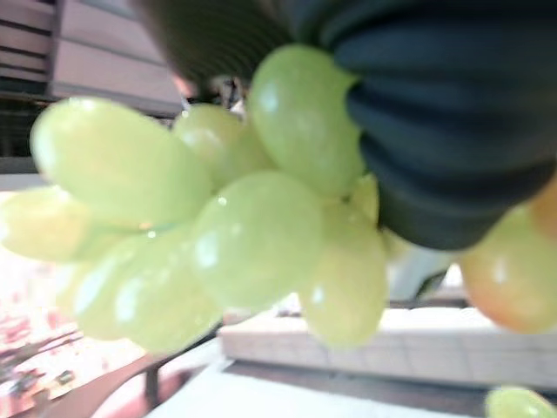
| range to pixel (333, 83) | 4.9 centimetres |
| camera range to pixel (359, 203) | 6.2 centimetres |
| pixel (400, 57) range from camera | 3.8 centimetres |
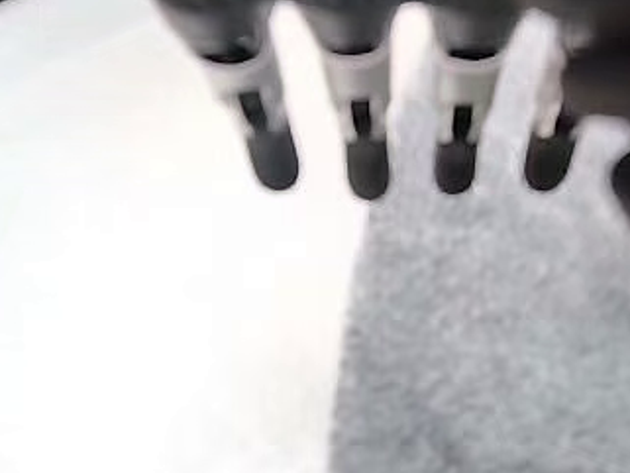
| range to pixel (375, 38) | 11.6 centimetres |
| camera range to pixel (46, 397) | 66.2 centimetres |
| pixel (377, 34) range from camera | 11.6 centimetres |
